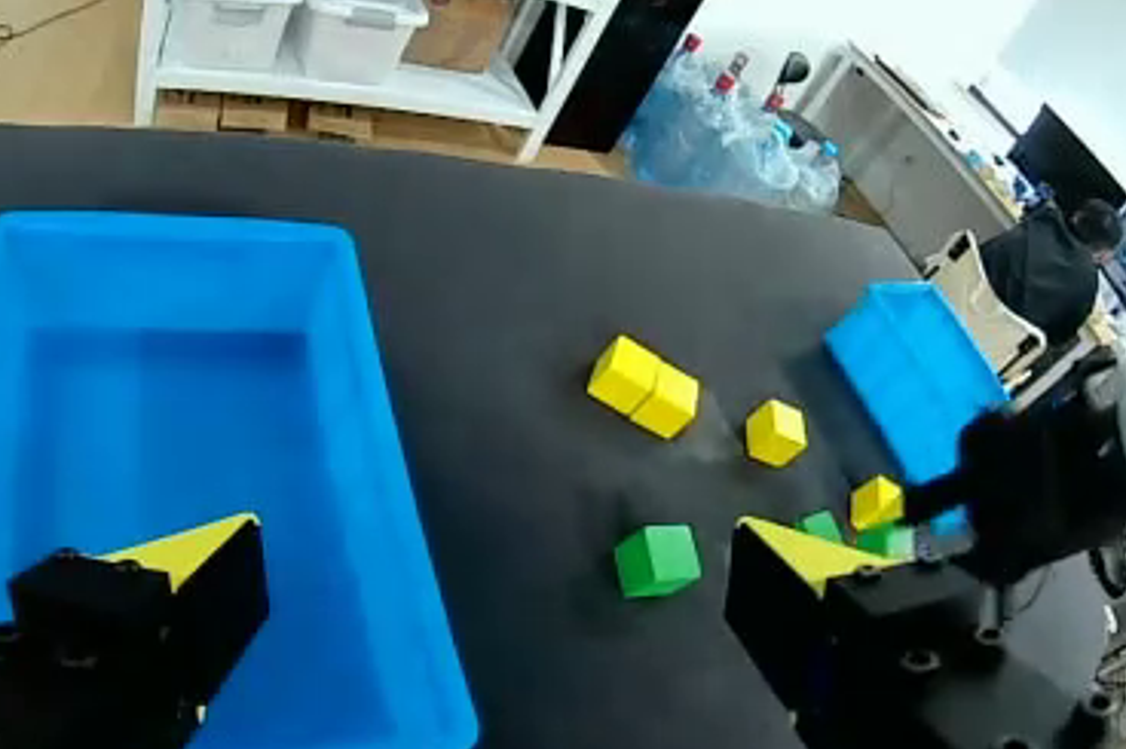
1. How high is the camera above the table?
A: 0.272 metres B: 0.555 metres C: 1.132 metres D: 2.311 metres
A: 0.272 metres
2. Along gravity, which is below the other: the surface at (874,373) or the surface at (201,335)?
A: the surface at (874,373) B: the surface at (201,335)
B: the surface at (201,335)
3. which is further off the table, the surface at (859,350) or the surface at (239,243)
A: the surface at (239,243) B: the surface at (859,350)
A: the surface at (239,243)
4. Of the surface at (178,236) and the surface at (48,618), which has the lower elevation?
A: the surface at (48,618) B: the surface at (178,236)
B: the surface at (178,236)
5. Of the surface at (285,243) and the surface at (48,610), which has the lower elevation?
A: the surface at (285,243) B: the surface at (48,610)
A: the surface at (285,243)
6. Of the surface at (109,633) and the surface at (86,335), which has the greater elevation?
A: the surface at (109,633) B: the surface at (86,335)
A: the surface at (109,633)
